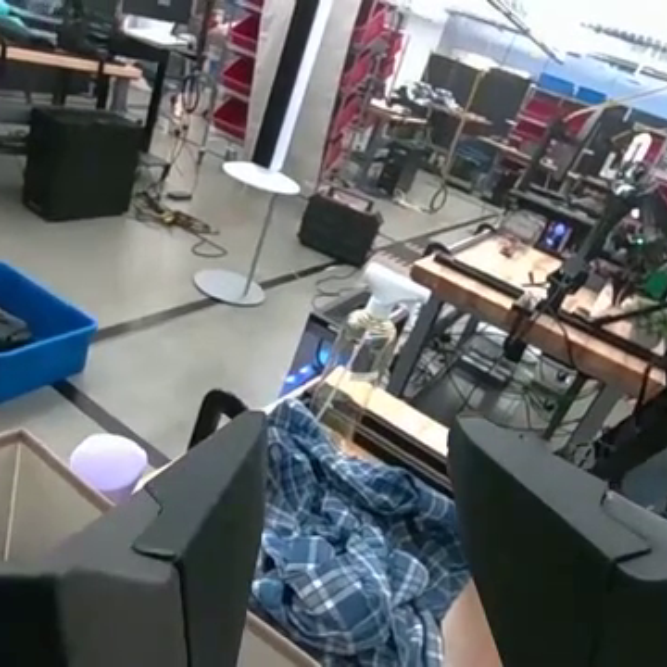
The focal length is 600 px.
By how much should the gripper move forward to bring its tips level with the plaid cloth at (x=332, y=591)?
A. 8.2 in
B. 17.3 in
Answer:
A
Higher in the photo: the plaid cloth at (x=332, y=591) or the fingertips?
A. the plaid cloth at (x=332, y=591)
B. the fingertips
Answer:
B
